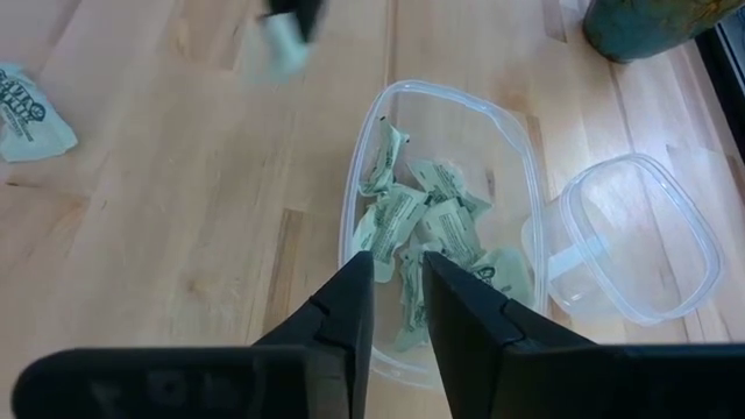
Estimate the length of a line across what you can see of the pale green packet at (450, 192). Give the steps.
Physical size ~ 4.8 cm
Opposite edges: (417, 161), (476, 217)
Size in the image = sqrt((476 - 417)**2 + (217 - 161)**2) = 81 px
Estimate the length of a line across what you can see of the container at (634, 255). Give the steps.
Physical size ~ 9.5 cm
Opposite edges: (553, 300), (691, 202)
Size in the image = sqrt((691 - 553)**2 + (300 - 202)**2) = 169 px
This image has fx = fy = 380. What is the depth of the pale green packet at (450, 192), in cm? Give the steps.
Distance from the camera = focal length * physical size / size in the image = 380 * 4.8 / 81 = 22.5 cm
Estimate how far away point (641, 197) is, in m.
0.290
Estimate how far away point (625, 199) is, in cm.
28.3
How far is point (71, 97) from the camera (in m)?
0.190
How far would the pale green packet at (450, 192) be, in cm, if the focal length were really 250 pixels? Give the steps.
Distance from the camera = focal length * physical size / size in the image = 250 * 4.8 / 81 = 14.8 cm
